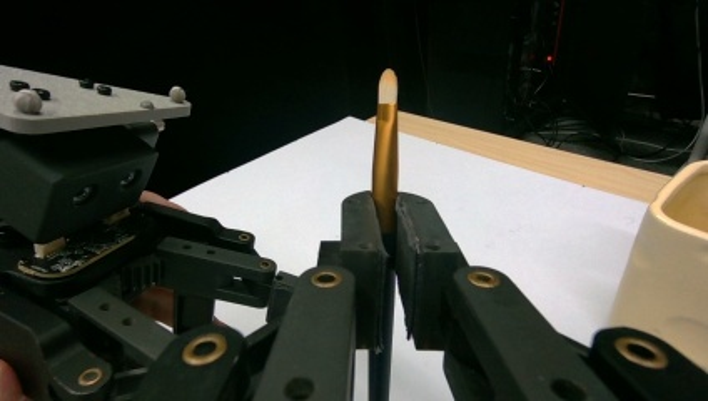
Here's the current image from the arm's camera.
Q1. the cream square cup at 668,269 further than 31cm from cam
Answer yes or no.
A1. no

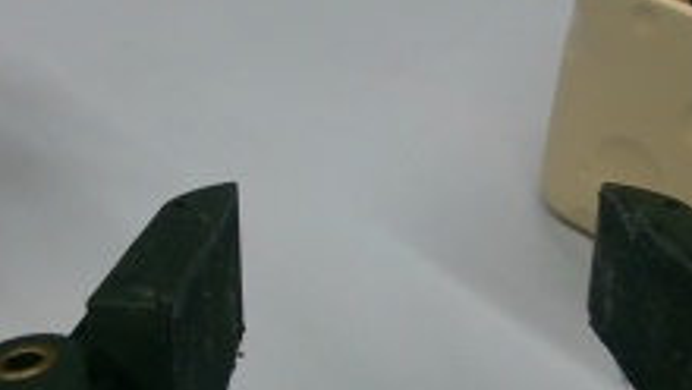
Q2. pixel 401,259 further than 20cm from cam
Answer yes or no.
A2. yes

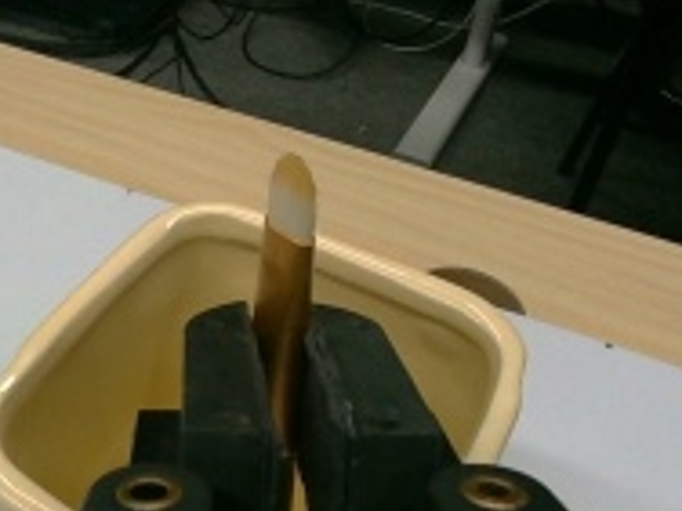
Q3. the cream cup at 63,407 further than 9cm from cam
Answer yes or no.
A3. yes

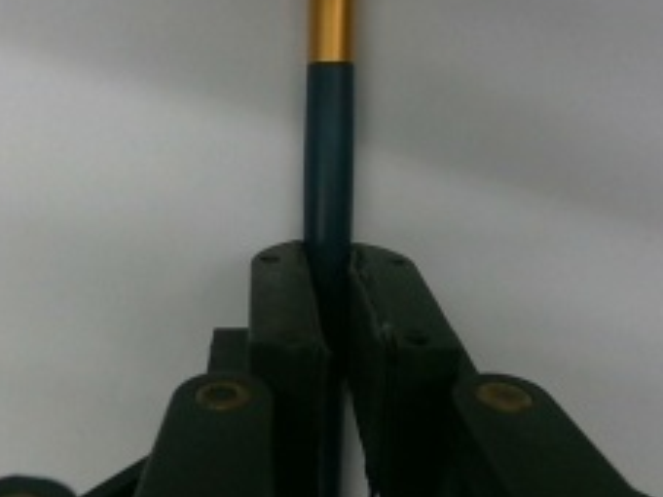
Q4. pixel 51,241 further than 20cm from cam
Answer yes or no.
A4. no

